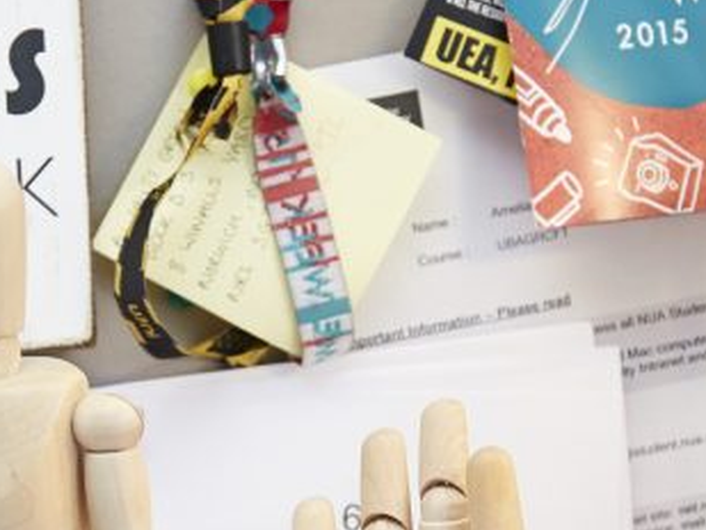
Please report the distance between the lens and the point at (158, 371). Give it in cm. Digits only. 107.8
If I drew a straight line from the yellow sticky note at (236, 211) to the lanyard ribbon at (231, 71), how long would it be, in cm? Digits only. 4.0
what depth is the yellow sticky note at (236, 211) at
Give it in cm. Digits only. 106.6
